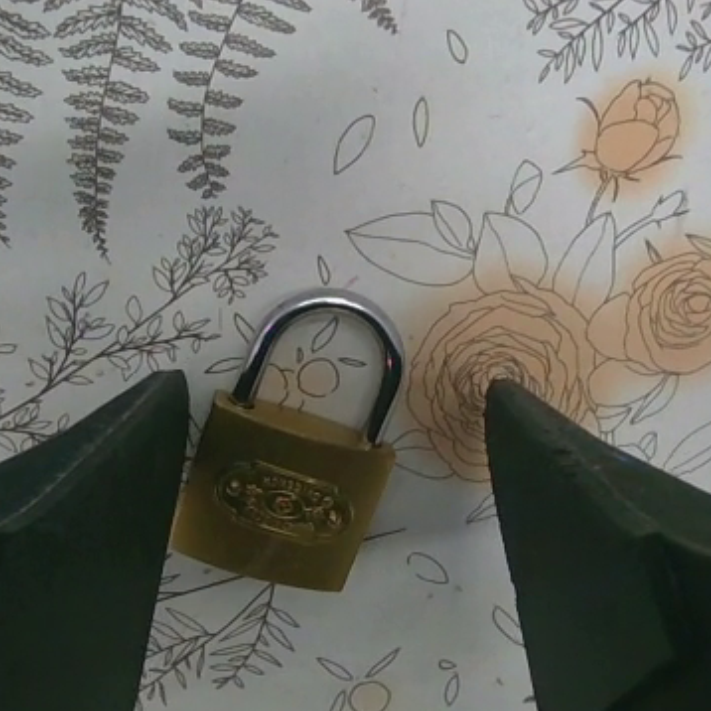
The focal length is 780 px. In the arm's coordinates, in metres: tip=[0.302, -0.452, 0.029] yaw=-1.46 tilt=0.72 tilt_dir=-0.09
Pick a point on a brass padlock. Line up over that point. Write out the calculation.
Brass padlock: at (286, 483)
Going straight down, the gripper lands at: (328, 386)
Offset right in the image ≈ -0.009 m
Offset up in the image ≈ -0.016 m
Image right, in the arm's axes = (cos(yaw), sin(yaw)) = (cos(-1.46), sin(-1.46)) = (0.111, -0.994)
Image up, in the arm's axes = (-sin(yaw), cos(yaw)) = (0.994, 0.111)
Move = offset right × image right + offset up × image up = -0.009 × (0.111, -0.994) + (-0.016) × (0.994, 0.111) = (-0.017, 0.007) m
Goal = tip + move = (0.302, -0.452) + (-0.017, 0.007) = (0.285, -0.445) m
Length of the move = √((-0.017)² + 0.007²) = 0.018 m
Already lined up (within 0.02 m)? 0.018 < 0.02, so yes
